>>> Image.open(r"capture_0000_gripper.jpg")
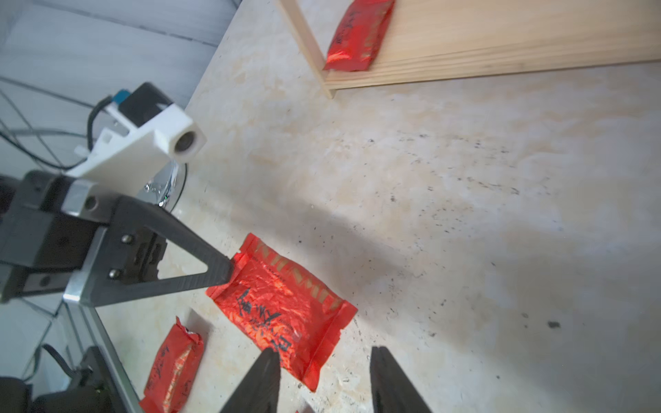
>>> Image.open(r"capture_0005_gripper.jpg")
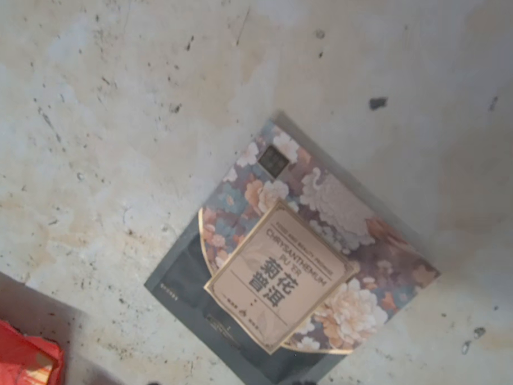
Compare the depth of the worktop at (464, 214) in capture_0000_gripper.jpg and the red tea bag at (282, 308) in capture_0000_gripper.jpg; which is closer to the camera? Pretty sure it's the red tea bag.
